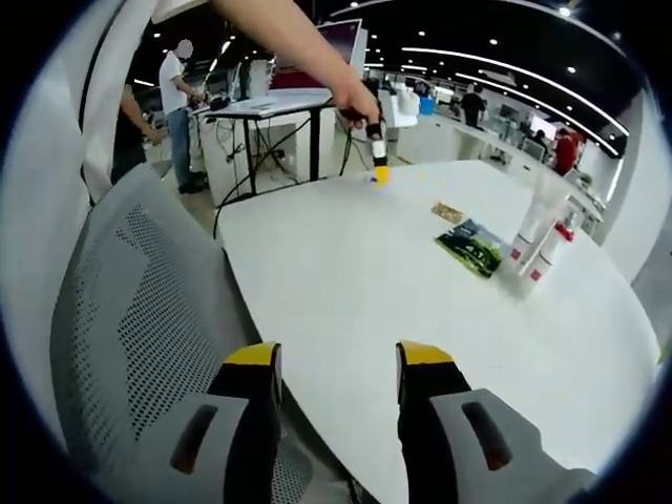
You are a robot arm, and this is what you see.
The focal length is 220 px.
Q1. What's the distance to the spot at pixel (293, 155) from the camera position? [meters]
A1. Estimated at 1.877 m.

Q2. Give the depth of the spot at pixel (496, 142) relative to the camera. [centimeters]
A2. About 202.9 cm from the camera.

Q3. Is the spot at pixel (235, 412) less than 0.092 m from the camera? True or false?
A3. True.

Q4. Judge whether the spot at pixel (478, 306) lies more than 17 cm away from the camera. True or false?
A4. True.

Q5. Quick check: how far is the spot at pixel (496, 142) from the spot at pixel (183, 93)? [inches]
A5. Estimated: 135.4 in.

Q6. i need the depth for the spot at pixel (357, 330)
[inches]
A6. Somewhere near 9.1 in.

